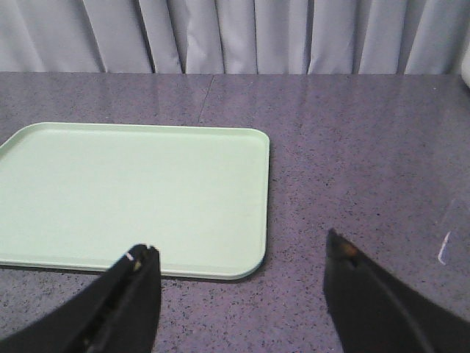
Estimate how far the tray at <90, 190> sits to the left or right of the gripper tips.
7.0 in left
Still short of the tray at <90, 190> after the jaws advance 6 in straight ahead? True or false?
true
